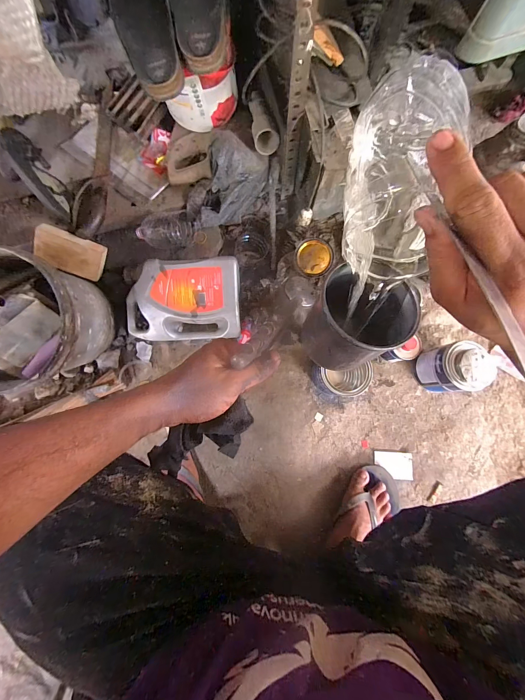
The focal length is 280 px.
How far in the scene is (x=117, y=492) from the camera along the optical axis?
0.316 m

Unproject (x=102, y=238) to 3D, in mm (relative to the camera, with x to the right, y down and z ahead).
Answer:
(-401, -283, 699)

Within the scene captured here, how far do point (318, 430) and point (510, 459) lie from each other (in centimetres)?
47.4

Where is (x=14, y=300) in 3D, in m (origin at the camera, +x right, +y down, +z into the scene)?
(-0.431, -0.089, 0.493)

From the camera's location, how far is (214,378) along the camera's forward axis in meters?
0.277

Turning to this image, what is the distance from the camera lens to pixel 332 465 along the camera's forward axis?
0.694 meters

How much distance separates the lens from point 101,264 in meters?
0.708

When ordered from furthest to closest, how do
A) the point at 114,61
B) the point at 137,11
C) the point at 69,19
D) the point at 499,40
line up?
the point at 114,61
the point at 69,19
the point at 137,11
the point at 499,40

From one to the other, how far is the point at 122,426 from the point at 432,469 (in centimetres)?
71.5

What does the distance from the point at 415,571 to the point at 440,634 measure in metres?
0.049

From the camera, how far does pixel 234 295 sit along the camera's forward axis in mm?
666

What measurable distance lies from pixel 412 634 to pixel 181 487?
0.989 ft

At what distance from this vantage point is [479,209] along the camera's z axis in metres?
0.142

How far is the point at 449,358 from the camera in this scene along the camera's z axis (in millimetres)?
602

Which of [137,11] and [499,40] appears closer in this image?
[499,40]

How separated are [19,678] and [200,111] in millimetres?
1266

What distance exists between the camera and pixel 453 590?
29.6cm

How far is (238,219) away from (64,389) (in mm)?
654

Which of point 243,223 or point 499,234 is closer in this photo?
point 499,234

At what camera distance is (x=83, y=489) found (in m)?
0.292

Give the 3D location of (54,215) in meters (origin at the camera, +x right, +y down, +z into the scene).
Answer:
(-0.496, -0.325, 0.663)

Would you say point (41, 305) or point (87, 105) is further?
point (87, 105)

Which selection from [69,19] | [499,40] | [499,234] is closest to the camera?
[499,234]
